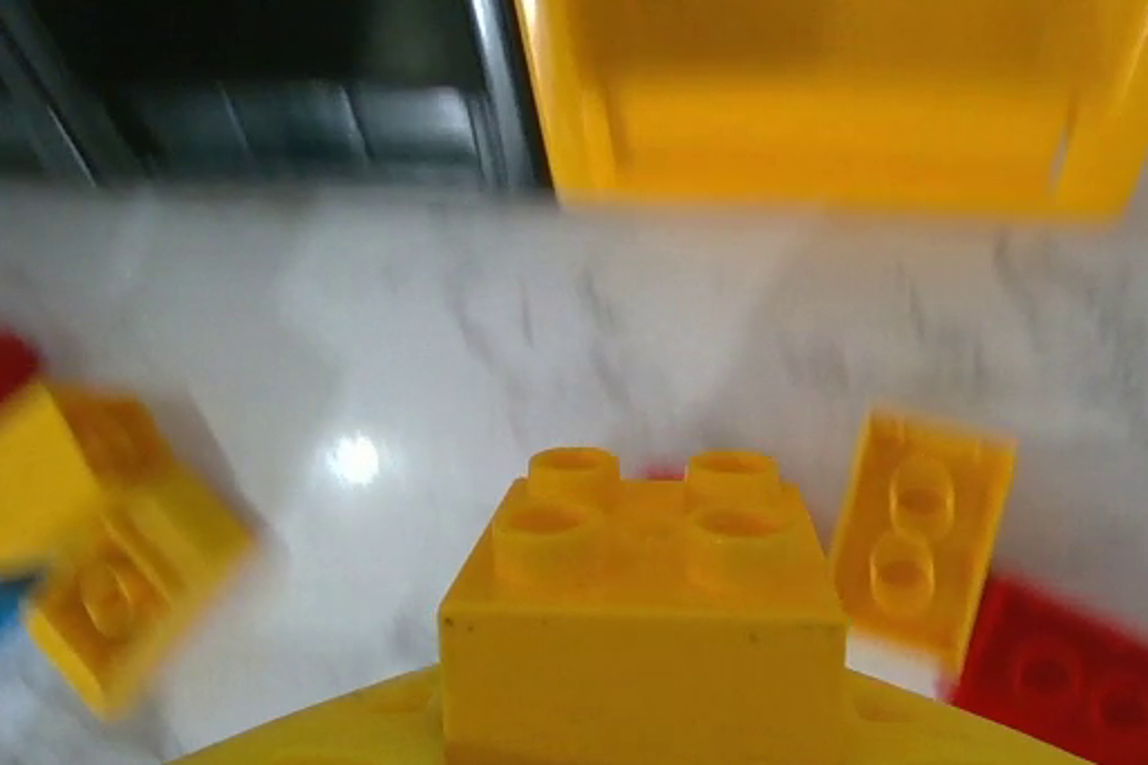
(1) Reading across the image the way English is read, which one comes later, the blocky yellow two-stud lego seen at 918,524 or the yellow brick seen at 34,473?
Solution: the blocky yellow two-stud lego
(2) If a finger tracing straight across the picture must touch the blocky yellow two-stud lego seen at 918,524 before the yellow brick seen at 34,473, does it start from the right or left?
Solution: right
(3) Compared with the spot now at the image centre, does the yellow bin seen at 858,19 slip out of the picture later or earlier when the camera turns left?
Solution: earlier
